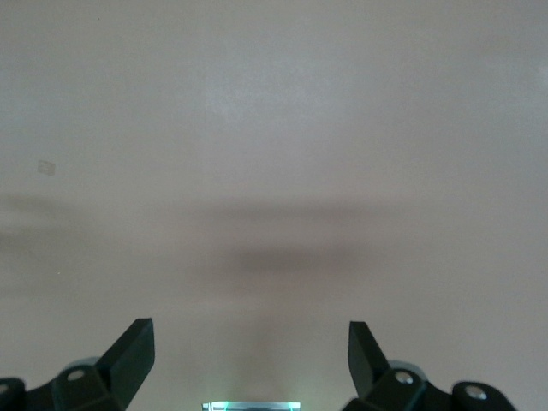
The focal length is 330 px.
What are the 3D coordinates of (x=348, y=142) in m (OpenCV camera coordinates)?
(0.123, -0.109, 0.561)

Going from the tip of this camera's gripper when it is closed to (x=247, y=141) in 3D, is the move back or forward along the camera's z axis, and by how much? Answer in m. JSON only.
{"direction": "forward", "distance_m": 0.397}

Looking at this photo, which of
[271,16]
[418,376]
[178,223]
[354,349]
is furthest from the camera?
[178,223]

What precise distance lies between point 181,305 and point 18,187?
355mm

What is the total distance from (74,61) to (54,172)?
0.624 ft

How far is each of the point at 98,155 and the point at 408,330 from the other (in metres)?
0.651

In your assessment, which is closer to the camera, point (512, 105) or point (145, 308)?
point (512, 105)

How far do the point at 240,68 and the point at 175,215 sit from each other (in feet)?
0.894

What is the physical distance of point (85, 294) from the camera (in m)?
0.618

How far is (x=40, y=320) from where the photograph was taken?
62.8 cm

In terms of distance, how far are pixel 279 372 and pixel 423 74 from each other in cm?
60.1

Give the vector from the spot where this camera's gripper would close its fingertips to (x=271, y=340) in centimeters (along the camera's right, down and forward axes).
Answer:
(0.3, 19.7, 47.2)

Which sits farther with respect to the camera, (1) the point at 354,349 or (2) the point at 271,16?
(2) the point at 271,16

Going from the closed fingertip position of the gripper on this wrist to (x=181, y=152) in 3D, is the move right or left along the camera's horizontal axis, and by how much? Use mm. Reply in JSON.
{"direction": "left", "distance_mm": 151}

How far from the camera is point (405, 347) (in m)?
0.638

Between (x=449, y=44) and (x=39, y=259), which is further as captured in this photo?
(x=39, y=259)

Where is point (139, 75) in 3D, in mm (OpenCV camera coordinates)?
(-225, -215, 540)

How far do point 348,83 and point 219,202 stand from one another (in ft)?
0.965

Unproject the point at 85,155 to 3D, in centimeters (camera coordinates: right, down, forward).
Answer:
(-32.8, -8.9, 56.6)

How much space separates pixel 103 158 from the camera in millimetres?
567

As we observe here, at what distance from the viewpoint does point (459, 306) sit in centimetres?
62.1

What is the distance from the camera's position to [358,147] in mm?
563

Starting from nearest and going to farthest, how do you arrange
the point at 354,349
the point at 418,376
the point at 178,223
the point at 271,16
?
the point at 418,376 < the point at 354,349 < the point at 271,16 < the point at 178,223

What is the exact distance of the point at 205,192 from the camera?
57.8 centimetres

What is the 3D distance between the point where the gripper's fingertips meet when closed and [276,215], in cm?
42.5

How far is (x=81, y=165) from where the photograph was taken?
57.0 cm

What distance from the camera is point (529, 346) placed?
25.06 inches
